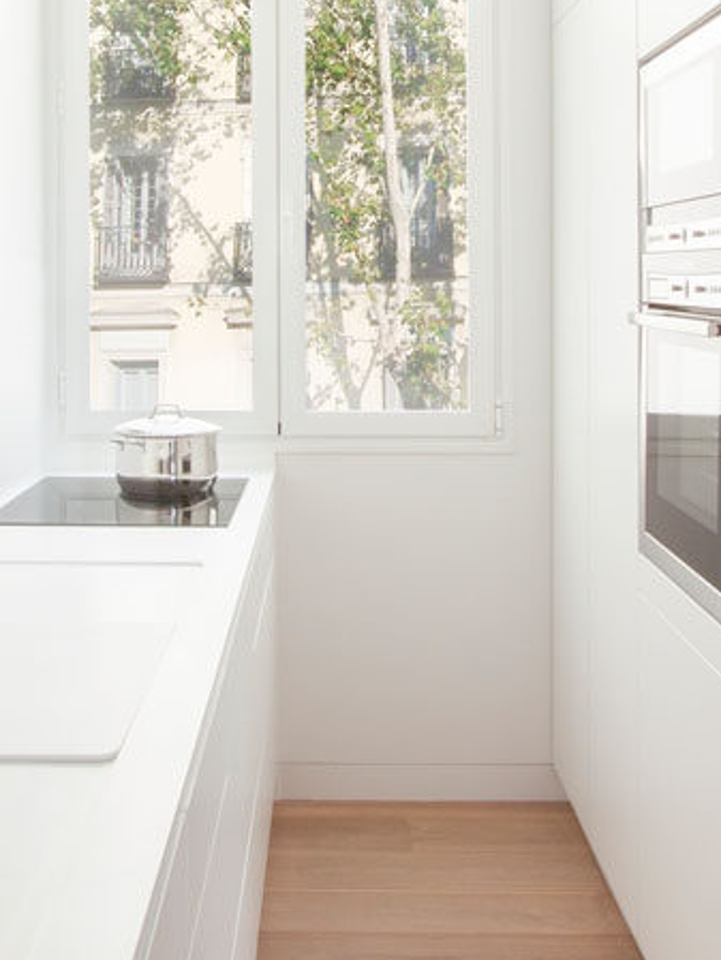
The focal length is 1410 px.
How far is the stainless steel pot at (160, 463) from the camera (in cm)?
279.1
